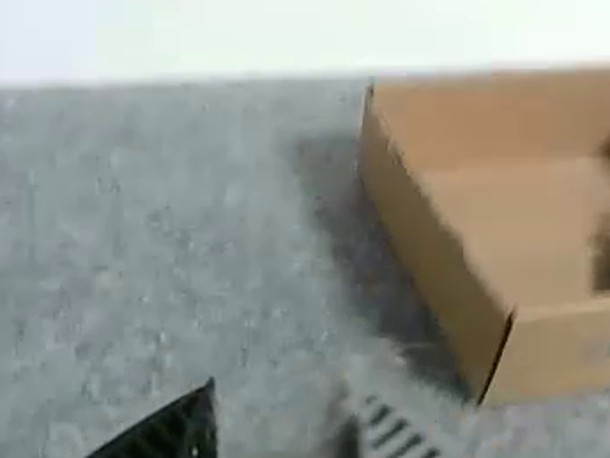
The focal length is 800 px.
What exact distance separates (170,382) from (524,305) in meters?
0.150

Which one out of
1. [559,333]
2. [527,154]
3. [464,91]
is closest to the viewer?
[559,333]

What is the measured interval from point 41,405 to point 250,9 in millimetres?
257

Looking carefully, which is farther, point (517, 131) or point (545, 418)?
point (517, 131)

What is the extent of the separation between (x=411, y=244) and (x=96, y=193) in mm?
151

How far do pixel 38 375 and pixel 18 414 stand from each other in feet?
0.061

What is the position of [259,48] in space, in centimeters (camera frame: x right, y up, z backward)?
(-2.6, 10.2, -46.1)

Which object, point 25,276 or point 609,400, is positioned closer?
point 609,400

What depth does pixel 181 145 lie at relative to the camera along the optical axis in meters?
0.411

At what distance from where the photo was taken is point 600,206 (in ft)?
1.288

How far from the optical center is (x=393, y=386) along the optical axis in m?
0.296

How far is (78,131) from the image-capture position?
0.414 meters

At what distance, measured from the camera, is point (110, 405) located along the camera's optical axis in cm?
28.0

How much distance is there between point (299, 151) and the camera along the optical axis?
0.415 metres

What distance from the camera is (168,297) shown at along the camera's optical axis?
0.324 meters

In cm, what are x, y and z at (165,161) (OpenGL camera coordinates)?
(-7.0, 3.4, -39.9)

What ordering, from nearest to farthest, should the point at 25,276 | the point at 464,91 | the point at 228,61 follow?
the point at 25,276, the point at 464,91, the point at 228,61

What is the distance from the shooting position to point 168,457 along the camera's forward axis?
112mm

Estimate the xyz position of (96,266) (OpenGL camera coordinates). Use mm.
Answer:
(-89, -16, -336)

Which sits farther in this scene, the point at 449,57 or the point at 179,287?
the point at 449,57

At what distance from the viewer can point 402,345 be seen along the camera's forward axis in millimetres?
313

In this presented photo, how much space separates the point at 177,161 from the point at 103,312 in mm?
110

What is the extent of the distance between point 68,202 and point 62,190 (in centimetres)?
1.0
